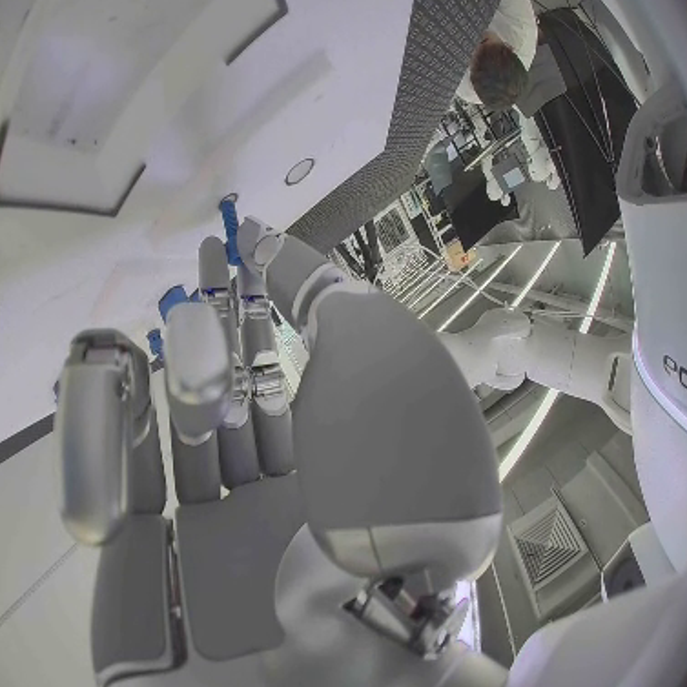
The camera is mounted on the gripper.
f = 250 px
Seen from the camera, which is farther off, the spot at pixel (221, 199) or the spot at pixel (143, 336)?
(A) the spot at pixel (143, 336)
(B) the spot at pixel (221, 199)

(A) the spot at pixel (143, 336)

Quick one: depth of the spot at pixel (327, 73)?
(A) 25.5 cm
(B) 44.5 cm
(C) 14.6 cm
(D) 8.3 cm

(D) 8.3 cm

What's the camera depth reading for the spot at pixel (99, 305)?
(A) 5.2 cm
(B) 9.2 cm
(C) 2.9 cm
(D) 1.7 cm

(B) 9.2 cm

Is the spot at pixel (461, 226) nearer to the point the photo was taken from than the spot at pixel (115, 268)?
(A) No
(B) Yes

(A) No

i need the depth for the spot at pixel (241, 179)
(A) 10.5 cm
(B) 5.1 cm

(A) 10.5 cm

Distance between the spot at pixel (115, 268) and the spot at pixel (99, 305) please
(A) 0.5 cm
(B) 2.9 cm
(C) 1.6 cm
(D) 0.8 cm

(B) 2.9 cm

